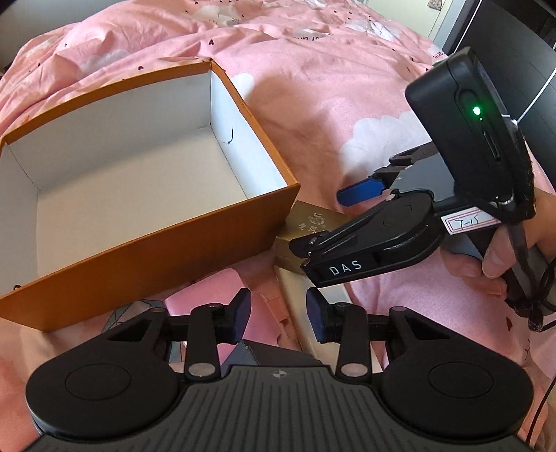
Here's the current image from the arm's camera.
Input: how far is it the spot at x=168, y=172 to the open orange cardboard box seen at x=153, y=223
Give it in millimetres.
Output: 69 mm
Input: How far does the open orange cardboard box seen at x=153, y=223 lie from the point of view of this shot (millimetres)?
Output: 255 mm
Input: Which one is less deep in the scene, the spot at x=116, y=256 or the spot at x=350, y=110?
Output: the spot at x=116, y=256
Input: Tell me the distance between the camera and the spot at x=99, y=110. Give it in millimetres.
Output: 213 mm
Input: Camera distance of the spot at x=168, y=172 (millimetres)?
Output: 286 mm
